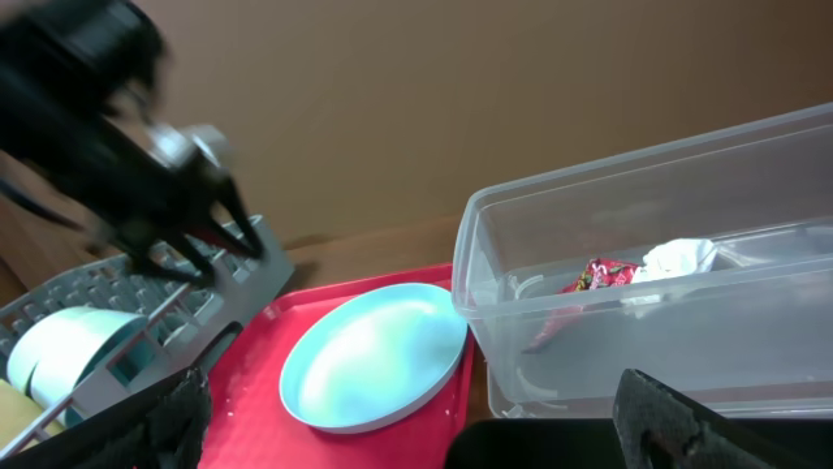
Input: The plate located at x=378, y=352, left or right of the fingertips, and how much? Roughly is fine.
Output: Left 3 centimetres
Input: Would the gripper still be short of the plate located at x=378, y=352 after advancing 40 centimetres in the direction it points? (Y/N)
Output: N
Input: From the tips of the fingers, how far forward along the approach axis is the tub located at x=522, y=340? Roughly is fine.
Output: 14 centimetres
Input: Relative to the hand, does the tub located at x=522, y=340 fall on the left or right?
Output: Right
